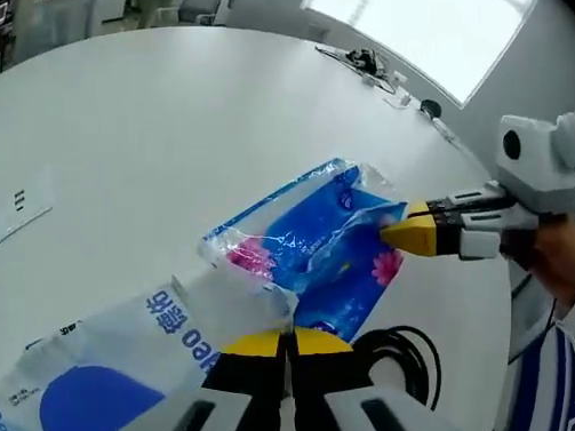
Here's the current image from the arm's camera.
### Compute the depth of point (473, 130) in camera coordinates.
About 1336 mm.

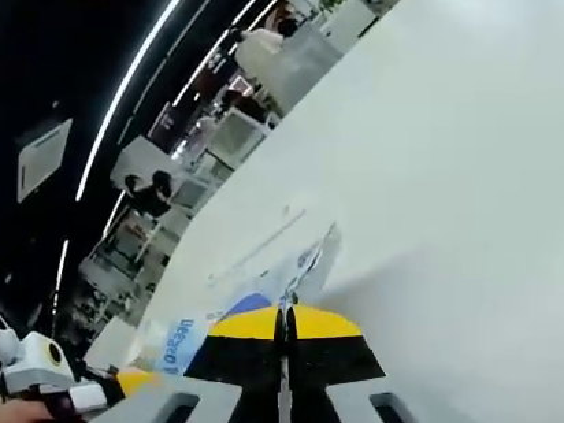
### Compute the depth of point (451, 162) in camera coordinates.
About 194 mm.

